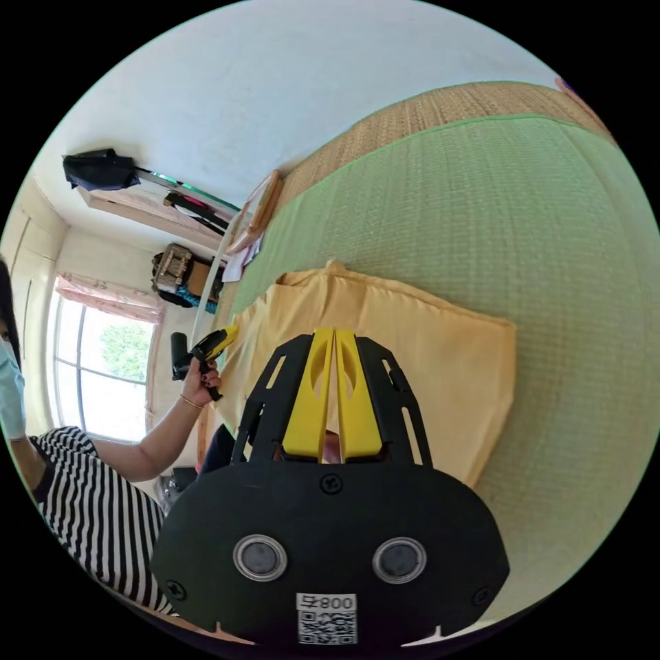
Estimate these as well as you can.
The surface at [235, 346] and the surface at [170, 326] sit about 2718mm from each other.
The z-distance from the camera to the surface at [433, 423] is 172mm.
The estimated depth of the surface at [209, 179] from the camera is 789mm.
